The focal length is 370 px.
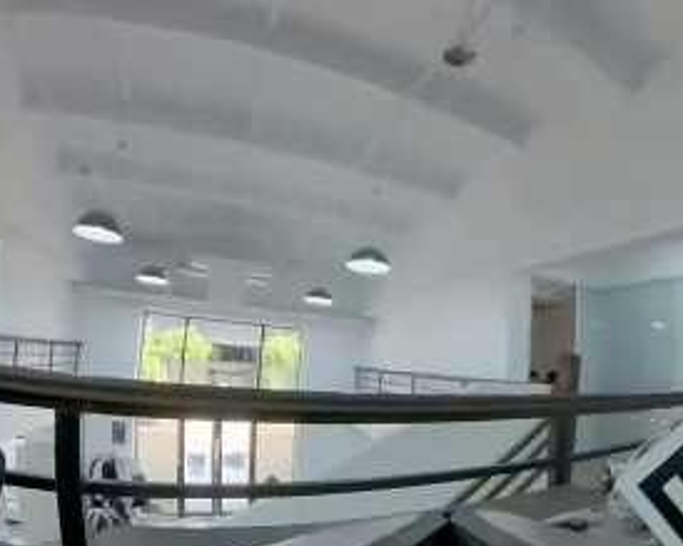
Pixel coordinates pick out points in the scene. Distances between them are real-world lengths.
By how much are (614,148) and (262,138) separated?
385.5 centimetres

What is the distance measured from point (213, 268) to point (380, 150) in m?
3.86

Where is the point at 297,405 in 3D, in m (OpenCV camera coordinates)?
(-0.106, 0.294, 0.838)

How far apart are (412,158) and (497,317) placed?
2.35 meters

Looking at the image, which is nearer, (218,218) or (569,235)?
(569,235)

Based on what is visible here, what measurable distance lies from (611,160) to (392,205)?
356.2 centimetres

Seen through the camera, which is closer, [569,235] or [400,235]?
[569,235]

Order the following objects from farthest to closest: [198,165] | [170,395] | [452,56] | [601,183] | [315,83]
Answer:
[198,165] > [315,83] > [601,183] > [452,56] > [170,395]

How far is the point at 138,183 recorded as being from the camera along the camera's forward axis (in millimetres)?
5631

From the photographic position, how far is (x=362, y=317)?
24.633ft

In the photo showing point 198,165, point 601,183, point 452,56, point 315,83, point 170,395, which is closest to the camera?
point 170,395

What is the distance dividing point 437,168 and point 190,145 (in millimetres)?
3273

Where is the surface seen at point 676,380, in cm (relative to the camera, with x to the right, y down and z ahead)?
(386.5, 118.9, 315.5)

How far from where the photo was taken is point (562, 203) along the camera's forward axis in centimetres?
326.1

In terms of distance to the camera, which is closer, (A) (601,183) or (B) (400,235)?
(A) (601,183)

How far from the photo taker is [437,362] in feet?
17.20

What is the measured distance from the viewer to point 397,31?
9.966 feet

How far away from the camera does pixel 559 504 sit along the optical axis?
29.28 inches

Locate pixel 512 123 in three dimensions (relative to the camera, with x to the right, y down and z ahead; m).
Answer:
(1.757, -1.688, 3.732)

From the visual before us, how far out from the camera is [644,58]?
231.9 cm

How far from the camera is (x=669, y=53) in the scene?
2151mm

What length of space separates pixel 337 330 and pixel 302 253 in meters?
1.62

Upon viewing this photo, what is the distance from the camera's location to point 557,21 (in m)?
2.24
